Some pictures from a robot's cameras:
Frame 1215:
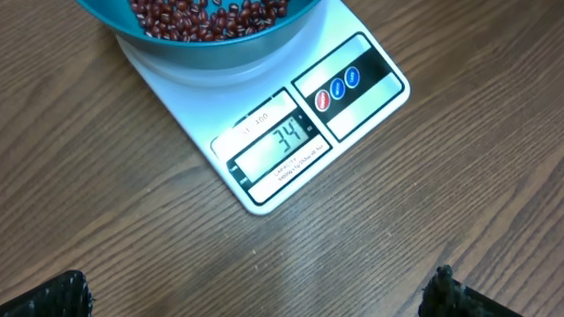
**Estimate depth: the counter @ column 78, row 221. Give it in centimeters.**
24.0cm

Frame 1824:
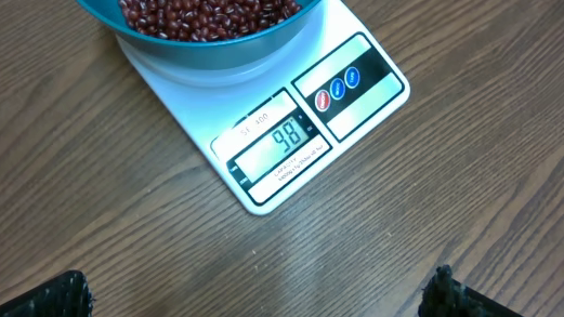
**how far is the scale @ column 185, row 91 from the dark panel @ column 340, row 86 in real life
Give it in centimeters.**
11.1cm

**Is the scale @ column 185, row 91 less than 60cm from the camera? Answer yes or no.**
yes

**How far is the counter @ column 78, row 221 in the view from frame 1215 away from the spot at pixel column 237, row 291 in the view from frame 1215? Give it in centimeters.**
12.3cm

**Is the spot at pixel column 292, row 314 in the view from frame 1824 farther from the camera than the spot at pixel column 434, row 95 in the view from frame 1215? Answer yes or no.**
no

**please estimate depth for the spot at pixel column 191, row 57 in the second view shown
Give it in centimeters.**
18.9cm

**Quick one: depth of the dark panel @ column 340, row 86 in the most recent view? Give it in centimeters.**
25.8cm

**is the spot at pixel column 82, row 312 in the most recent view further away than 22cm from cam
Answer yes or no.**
no

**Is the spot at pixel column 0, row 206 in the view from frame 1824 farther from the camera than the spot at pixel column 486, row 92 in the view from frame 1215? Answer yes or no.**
no

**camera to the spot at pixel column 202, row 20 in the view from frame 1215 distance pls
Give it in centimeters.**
23.3cm

